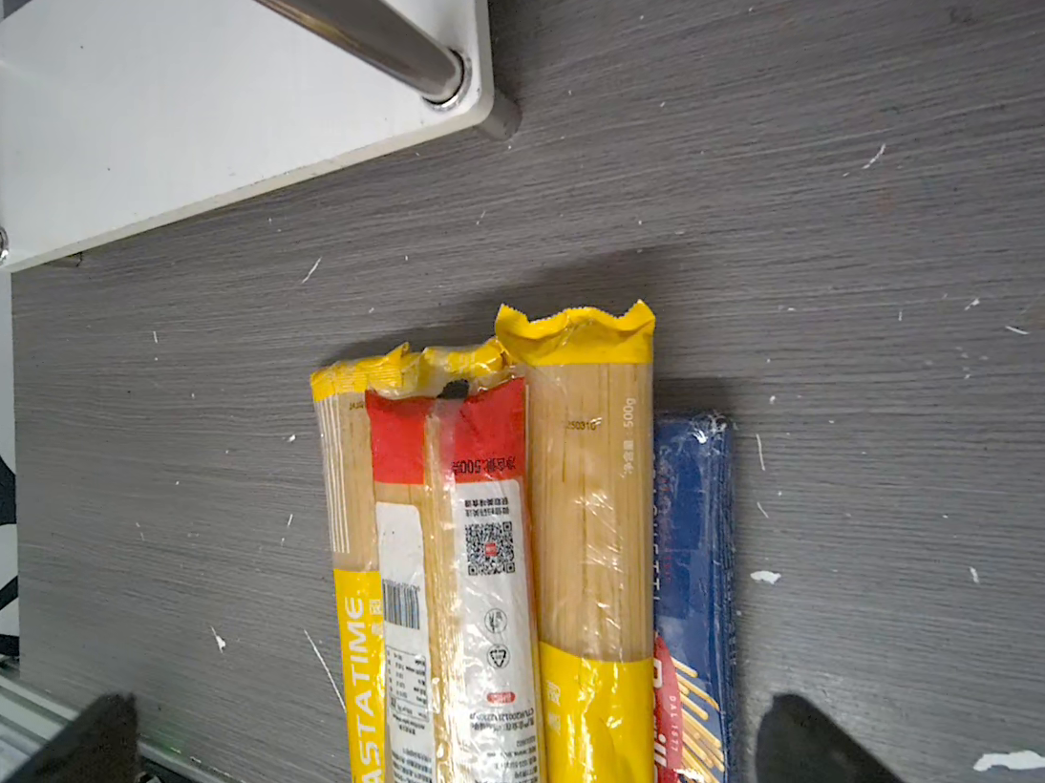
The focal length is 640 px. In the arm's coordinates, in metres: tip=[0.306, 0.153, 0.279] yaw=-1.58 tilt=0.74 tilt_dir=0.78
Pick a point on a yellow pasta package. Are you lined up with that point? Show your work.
Yellow pasta package: at (586, 350)
Going straight down, the gripper lands at: (760, 482)
Gap right in the image ≈ -0.069 m
Gap up in the image ≈ 0.059 m
Image right, in the arm's axes = (cos(yaw), sin(yaw)) = (cos(-1.58), sin(-1.58)) = (-0.009, -1.000)
Image up, in the arm's axes = (-sin(yaw), cos(yaw)) = (1.000, -0.009)
Move = gap right × image right + gap up × image up = -0.069 × (-0.009, -1.000) + 0.059 × (1.000, -0.009) = (0.060, 0.068) m
Goal = tip + move = (0.306, 0.153) + (0.060, 0.068) = (0.366, 0.221) m
Length of the move = √(0.060² + 0.068²) = 0.091 m
Lined up (within 0.02 m)? 0.091 ≥ 0.02, so no
